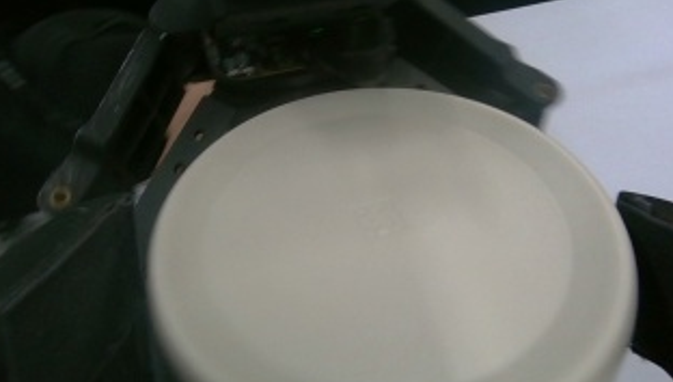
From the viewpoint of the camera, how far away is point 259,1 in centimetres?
10.0

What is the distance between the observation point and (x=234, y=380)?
5.9 centimetres

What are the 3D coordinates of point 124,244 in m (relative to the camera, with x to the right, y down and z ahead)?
(-0.036, 0.009, 0.078)

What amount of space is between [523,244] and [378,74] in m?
0.064

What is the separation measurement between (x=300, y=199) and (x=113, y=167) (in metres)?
0.060

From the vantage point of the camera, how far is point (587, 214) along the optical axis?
3.00 inches

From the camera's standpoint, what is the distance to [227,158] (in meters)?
0.085

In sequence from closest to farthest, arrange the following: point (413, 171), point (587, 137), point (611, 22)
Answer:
point (413, 171)
point (587, 137)
point (611, 22)

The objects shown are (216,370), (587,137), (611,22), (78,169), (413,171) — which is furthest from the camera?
(611,22)

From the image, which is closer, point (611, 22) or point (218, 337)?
point (218, 337)

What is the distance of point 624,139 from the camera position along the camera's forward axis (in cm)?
32.7

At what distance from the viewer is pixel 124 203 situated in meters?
0.078

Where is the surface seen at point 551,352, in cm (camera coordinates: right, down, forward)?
(2.8, 2.1, 6.1)

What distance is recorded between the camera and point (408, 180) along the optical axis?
0.081 meters

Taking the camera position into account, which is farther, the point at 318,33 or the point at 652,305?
the point at 318,33

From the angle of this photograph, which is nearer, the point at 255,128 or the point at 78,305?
the point at 78,305

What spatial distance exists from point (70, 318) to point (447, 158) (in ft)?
0.213

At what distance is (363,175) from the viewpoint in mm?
82

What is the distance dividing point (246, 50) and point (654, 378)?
0.745 feet

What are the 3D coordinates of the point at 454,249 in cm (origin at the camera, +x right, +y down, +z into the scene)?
(1.8, 0.9, 7.3)

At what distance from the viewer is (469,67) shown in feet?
0.406

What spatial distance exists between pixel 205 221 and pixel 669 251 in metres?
0.073

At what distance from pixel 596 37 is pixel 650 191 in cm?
18.7
